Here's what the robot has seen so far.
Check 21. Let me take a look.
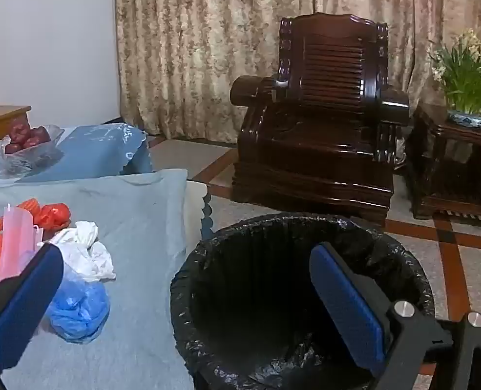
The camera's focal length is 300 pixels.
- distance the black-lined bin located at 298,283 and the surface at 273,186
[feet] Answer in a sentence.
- The distance of the black-lined bin located at 298,283 from the surface at 273,186 is about 3.1 feet.
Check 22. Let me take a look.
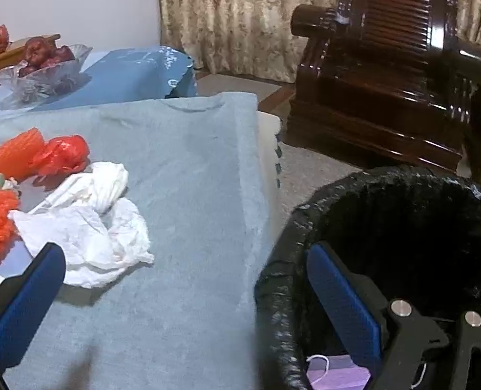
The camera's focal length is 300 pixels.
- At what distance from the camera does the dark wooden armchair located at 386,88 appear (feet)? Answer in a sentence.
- In camera coordinates, the dark wooden armchair located at 386,88 has a depth of 3.4 feet.
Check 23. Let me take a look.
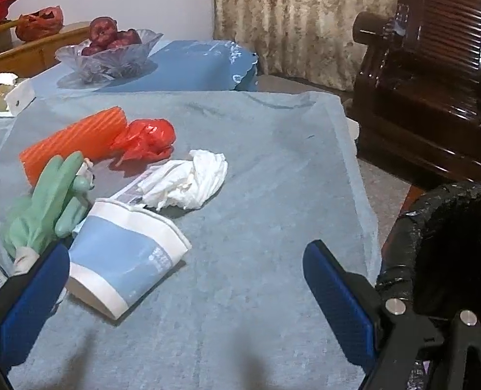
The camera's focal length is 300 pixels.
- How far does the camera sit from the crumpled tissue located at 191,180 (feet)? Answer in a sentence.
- In this image, the depth of the crumpled tissue located at 191,180 is roughly 0.9 feet.
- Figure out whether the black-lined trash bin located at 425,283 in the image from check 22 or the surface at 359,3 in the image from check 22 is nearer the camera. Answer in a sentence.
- Of the surface at 359,3 in the image from check 22 and the black-lined trash bin located at 425,283 in the image from check 22, the shallower in depth is the black-lined trash bin located at 425,283 in the image from check 22.
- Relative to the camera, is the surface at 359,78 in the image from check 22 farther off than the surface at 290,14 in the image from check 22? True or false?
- False
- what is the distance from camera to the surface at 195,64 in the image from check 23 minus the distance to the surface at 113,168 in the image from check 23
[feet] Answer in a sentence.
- The offset in depth of the surface at 195,64 in the image from check 23 relative to the surface at 113,168 in the image from check 23 is 1.2 feet.
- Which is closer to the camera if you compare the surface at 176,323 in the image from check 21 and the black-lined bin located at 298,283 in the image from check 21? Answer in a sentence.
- In the comparison between the surface at 176,323 in the image from check 21 and the black-lined bin located at 298,283 in the image from check 21, the closer to the camera is the surface at 176,323 in the image from check 21.
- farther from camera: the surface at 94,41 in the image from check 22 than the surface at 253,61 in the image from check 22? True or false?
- False
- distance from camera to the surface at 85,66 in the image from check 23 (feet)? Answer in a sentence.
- The camera is separated from the surface at 85,66 in the image from check 23 by 1.7 feet.
